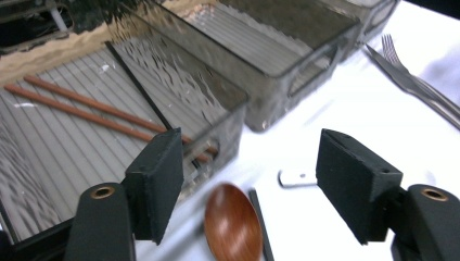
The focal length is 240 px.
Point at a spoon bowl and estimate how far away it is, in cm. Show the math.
Pixel: (233, 225)
Edges: (204, 221), (258, 221)
Apparent span = 258 − 204 = 54 px
True span ≈ 4.2 cm
Distance from the camera = focal length × true span ÷ apparent span = 240 × 4.2 ÷ 54 = 18.7 cm
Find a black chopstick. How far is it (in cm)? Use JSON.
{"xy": [260, 223], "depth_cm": 19.4}
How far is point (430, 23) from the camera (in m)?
0.412
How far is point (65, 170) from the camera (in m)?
0.208
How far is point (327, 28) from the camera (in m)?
0.300
